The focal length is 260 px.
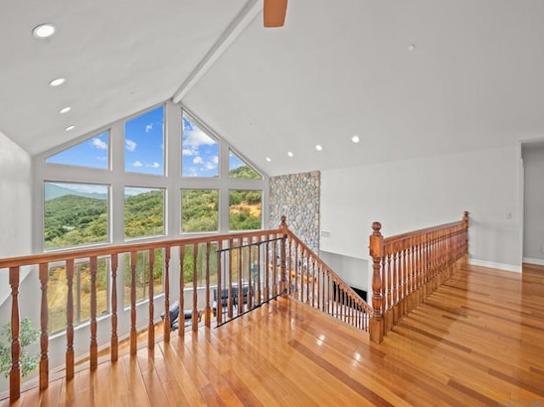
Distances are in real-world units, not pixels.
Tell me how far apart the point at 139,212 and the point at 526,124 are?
316 inches

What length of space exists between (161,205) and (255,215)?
119 inches

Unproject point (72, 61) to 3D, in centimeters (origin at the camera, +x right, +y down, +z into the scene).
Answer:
(-206, -147, 266)

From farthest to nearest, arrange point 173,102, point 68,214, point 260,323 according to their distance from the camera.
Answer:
point 173,102 → point 68,214 → point 260,323

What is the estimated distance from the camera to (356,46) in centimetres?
356

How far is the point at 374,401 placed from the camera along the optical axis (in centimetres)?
158

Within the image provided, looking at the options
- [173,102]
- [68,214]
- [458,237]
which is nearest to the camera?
[458,237]

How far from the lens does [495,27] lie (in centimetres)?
284

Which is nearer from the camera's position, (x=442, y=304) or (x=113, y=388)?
(x=113, y=388)

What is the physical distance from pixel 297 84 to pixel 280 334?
4081 millimetres

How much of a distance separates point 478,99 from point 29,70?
5597mm

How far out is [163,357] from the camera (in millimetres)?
2030

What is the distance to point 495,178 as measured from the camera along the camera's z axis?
14.8ft

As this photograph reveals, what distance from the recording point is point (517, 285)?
3.63 meters

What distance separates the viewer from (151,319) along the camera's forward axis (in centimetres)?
221

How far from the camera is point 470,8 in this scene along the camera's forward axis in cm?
274

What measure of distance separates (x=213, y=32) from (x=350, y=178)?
186 inches

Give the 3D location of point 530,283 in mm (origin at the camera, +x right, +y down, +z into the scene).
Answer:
(3809, 1177, 3721)

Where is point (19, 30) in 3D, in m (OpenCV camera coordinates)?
(-1.91, -1.31, 1.95)

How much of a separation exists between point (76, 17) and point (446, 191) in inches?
238

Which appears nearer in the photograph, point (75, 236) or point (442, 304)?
point (442, 304)

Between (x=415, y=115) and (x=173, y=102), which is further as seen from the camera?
(x=173, y=102)

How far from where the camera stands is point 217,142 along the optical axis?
26.0ft
